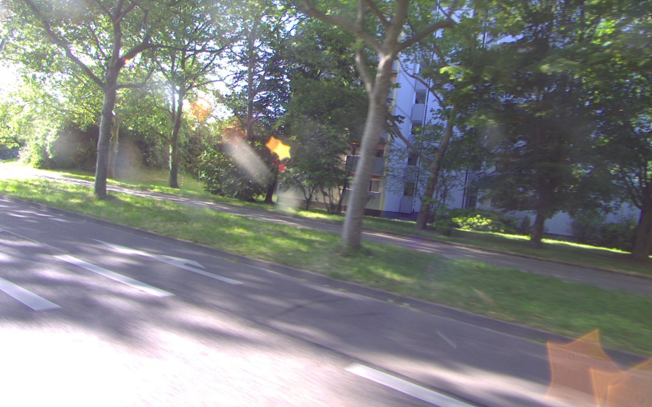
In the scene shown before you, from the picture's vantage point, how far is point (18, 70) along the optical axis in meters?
31.4

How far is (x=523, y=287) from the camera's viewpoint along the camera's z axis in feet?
26.0

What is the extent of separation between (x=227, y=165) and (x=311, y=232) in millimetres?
13975

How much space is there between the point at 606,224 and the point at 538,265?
745 inches

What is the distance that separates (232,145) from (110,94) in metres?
10.5

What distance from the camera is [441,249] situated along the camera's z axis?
13.1 metres

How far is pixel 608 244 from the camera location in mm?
25717

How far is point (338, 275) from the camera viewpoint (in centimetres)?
772

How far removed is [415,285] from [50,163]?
146ft

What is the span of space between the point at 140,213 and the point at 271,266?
8.00 meters

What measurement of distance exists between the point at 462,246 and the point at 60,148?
40.8 meters

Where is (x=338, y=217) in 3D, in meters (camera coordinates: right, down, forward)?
(0.59, 0.67, 19.03)

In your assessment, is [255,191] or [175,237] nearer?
[175,237]

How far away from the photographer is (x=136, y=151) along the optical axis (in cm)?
4288

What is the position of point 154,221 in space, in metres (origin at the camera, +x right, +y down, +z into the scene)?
(-5.52, 0.57, 12.70)

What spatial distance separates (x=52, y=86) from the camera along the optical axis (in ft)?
108

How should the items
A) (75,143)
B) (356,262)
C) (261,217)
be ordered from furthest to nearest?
1. (75,143)
2. (261,217)
3. (356,262)

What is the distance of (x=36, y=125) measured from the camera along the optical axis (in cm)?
3812

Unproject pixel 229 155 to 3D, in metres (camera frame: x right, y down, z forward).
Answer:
(-6.24, -2.98, 25.37)

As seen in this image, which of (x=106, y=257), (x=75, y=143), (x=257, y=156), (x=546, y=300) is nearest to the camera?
(x=546, y=300)

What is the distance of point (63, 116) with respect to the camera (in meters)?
35.0

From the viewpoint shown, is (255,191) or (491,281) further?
(255,191)

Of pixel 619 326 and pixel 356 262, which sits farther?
pixel 356 262
